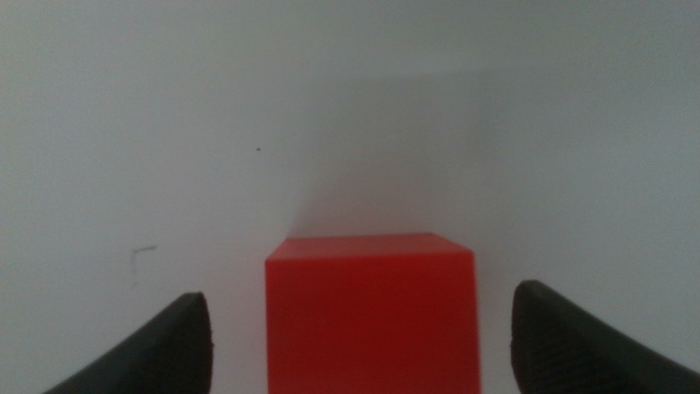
| depth of the red cube near (372,312) | 0.150m |
| depth of the surface at (513,343) | 0.120m |
| depth of the surface at (415,263) | 0.153m |
| depth of the surface at (376,323) | 0.150m |
| depth of the surface at (162,347) | 0.091m |
| depth of the surface at (681,358) | 0.189m |
| the surface at (263,320) camera depth | 0.200m |
| the surface at (168,340) range from camera | 0.093m |
